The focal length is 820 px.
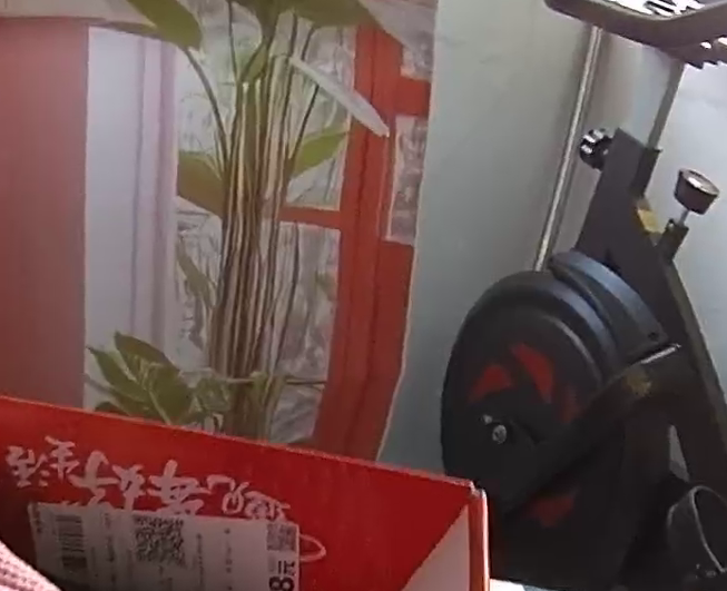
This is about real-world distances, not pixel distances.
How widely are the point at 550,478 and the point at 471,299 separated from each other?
401 mm

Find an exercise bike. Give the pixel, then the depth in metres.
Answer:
(664,382), 0.962 metres

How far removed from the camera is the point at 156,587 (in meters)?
0.363

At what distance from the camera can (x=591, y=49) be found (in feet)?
4.685

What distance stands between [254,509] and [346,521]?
41 mm

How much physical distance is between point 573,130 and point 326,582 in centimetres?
124.7

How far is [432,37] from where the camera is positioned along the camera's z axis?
938 millimetres

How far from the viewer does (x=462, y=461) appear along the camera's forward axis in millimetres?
1314

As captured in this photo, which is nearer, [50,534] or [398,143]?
[50,534]

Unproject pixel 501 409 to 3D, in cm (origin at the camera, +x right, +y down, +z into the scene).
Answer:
(21.0, 16.1, 123.7)

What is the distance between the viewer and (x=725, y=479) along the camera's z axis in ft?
2.921

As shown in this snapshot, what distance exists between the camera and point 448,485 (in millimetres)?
343

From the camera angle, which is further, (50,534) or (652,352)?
(652,352)

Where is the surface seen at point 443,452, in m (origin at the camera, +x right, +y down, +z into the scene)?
(0.136, 0.253, 1.368)

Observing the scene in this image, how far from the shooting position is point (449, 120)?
1343mm

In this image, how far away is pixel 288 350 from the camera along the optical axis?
3.177 ft

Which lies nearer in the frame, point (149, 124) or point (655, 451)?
point (149, 124)

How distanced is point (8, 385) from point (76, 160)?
258mm
